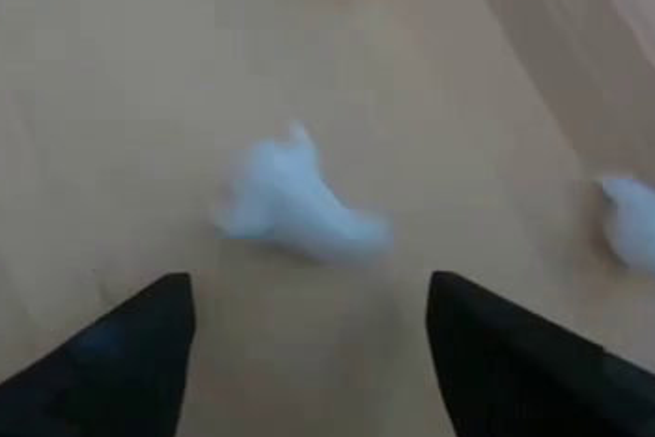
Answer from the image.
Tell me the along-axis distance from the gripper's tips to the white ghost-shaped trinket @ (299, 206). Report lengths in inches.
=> approximately 0.5 inches
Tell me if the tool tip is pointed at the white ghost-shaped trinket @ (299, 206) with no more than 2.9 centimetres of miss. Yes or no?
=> yes
